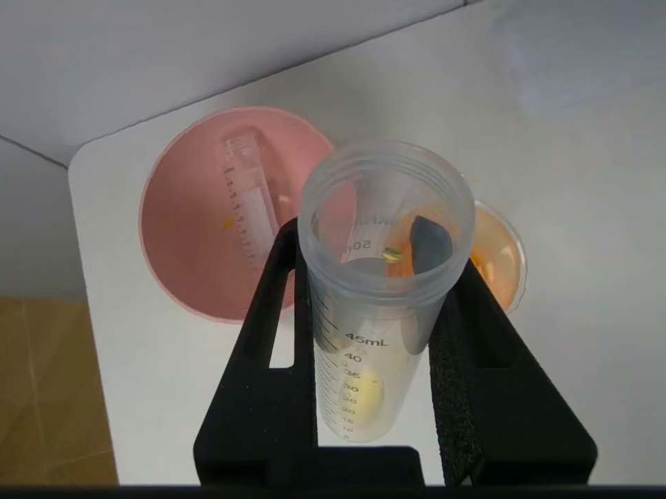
<question>What's the range from the camera to the point at <608, 452>?</question>
<answer>0.313 m</answer>
<question>Need depth of the point at <467, 98> from the camera.</question>
<answer>0.365 m</answer>
<question>what depth is the point at <132, 425> at</question>
<answer>0.369 m</answer>
<question>please estimate depth for the point at <256, 30></question>
<answer>0.336 m</answer>
<question>is the point at <512, 362> closer than 0.036 m to the camera</question>
<answer>no</answer>
<question>Can you tell how far the point at <180, 27> is from the camera?</question>
<answer>0.310 m</answer>
